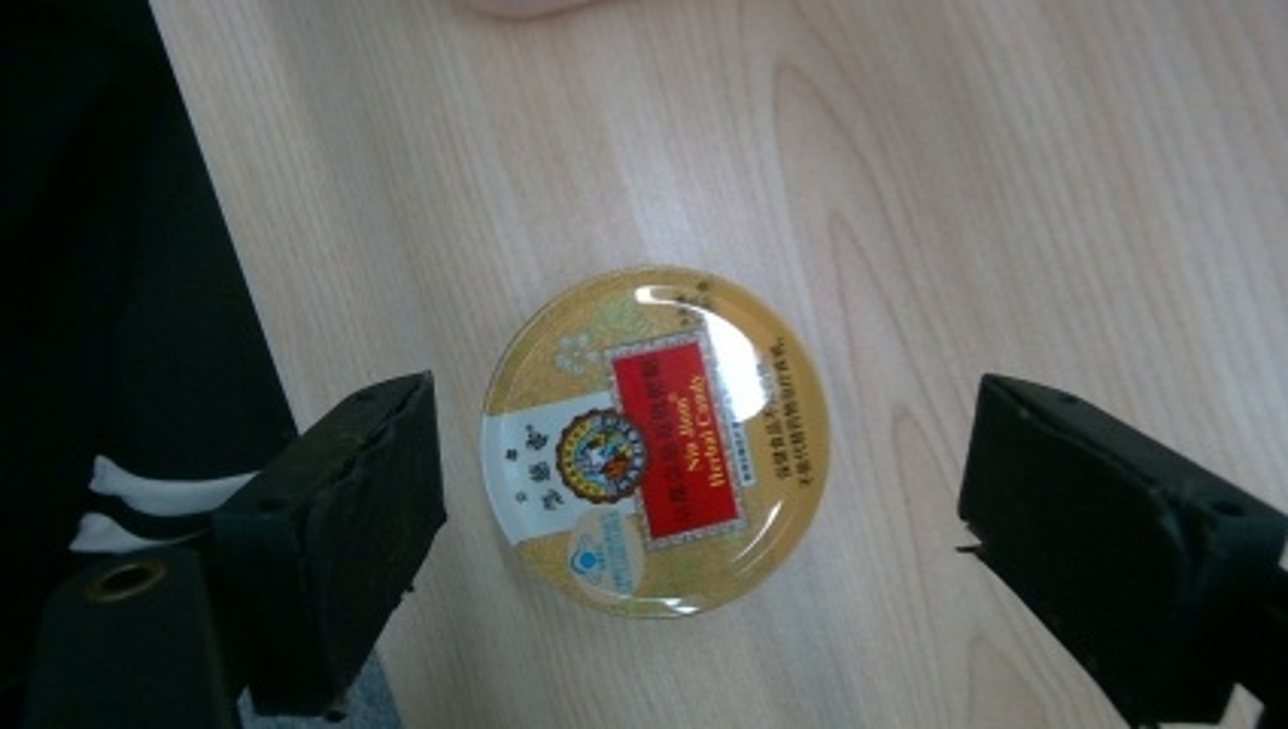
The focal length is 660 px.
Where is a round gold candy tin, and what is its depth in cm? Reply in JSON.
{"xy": [654, 414], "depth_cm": 13.2}
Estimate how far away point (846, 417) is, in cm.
15.9
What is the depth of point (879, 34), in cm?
16.2
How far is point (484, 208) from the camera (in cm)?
15.1
